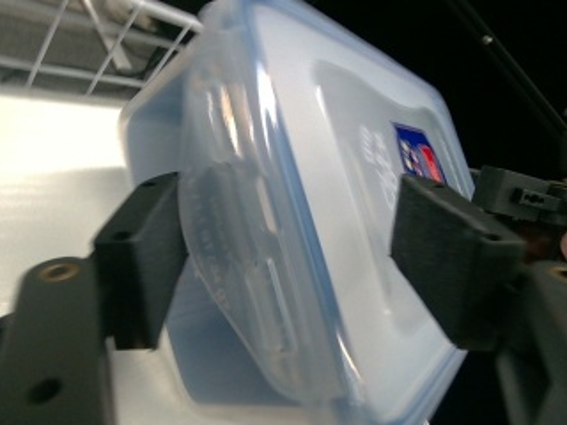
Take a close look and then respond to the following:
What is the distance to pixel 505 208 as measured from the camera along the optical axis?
0.732ft

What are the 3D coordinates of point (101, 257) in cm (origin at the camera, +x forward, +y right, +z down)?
(7.4, -3.6, 0.9)

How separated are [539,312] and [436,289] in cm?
2.6

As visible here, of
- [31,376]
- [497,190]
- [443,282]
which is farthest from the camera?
[497,190]

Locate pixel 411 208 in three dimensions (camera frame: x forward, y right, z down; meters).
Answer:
(0.106, 0.035, -0.001)

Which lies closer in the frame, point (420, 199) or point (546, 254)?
point (420, 199)

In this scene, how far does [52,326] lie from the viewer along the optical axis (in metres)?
0.057

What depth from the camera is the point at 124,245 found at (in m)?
0.073

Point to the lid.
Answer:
(349, 177)

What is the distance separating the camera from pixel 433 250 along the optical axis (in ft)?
0.311

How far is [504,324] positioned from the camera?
0.253ft

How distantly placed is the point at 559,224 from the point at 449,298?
0.619ft

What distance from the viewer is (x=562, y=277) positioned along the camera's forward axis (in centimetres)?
7.4

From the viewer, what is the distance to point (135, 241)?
0.244 feet

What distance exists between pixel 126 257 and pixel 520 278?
3.09 inches

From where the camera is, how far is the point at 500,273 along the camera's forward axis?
0.079m
